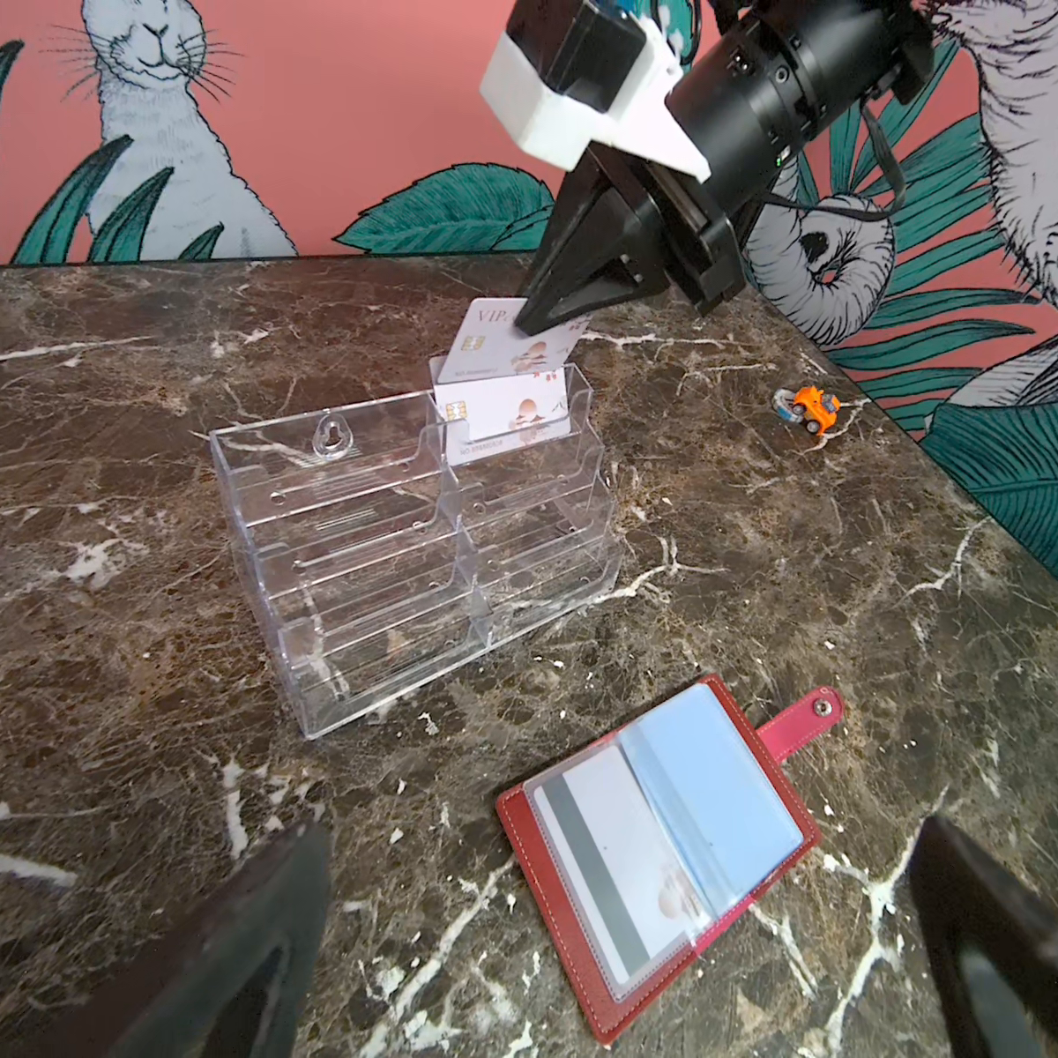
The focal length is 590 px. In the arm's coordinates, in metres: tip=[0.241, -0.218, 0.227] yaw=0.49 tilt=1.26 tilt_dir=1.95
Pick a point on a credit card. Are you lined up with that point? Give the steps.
Credit card: pixel (490, 344)
Where the gripper would land if it went straight down: (444, 1020)
Gap right in the image ≈ -0.041 m (measured in the arm's xy plane; from this camera angle, the point appears right of the landing spot)
Gap up in the image ≈ 0.242 m
Image right, in the arm's axes = (cos(yaw), sin(yaw)) = (cos(0.49), sin(0.49)) = (0.882, 0.471)
Image up, in the arm's axes = (-sin(yaw), cos(yaw)) = (-0.471, 0.882)
Move = gap right × image right + gap up × image up = -0.041 × (0.882, 0.471) + 0.242 × (-0.471, 0.882) = (-0.150, 0.194) m
Goal = tip + move = (0.241, -0.218) + (-0.150, 0.194) = (0.091, -0.024) m
Length of the move = √((-0.150)² + 0.194²) = 0.245 m
Lined up (within 0.02 m)? 0.245 ≥ 0.02, so no
